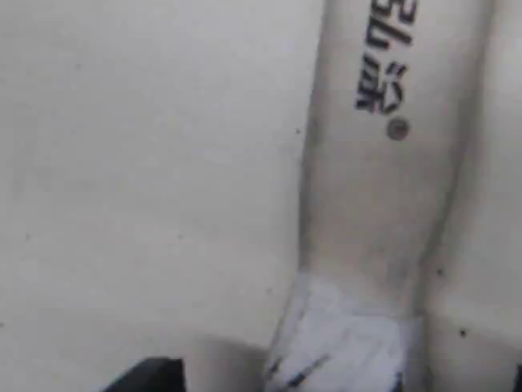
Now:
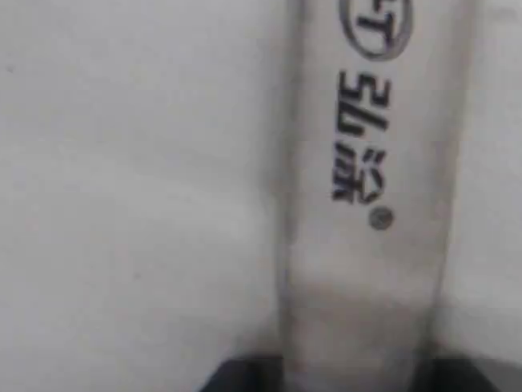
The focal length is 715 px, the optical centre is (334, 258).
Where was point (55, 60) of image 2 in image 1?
[163, 67]
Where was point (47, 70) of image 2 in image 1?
[157, 76]
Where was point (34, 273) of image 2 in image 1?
[146, 246]
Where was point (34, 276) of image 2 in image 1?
[146, 249]
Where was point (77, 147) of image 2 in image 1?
[179, 136]
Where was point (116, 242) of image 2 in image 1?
[211, 214]
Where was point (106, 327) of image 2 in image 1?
[204, 290]
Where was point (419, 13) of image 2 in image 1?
out of view
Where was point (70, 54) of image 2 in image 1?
[173, 61]
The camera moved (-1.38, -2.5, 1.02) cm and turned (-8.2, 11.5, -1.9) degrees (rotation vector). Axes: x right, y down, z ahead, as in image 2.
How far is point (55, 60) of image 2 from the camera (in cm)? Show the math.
In image 1: (163, 67)
Lens distortion: small
With the camera's turn undone = (163, 67) rotated by (8.2, -11.5, 1.9) degrees = (-4, -76)
Disparity in y = -76 - 60 = -136 px
Pixels from centre = -76 - 258 = -334 px
Depth = (focal length * move down - pixels from centre * move ahead) / disparity = (715 * (-2.5) - (-334) * 1.02) / (-136) = (-1787.5 - (-340.68)) / (-136) = -1446.82 / (-136) = 10.6 cm
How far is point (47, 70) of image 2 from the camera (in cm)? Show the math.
In image 1: (157, 76)
Lens distortion: small
With the camera's turn undone = (157, 76) rotated by (8.2, -11.5, 1.9) degrees = (-11, -66)
Disparity in y = -66 - 70 = -136 px
Pixels from centre = -66 - 258 = -324 px
Depth = (focal length * move down - pixels from centre * move ahead) / disparity = (715 * (-2.5) - (-324) * 1.02) / (-136) = (-1787.5 - (-330.48)) / (-136) = -1457.02 / (-136) = 10.7 cm
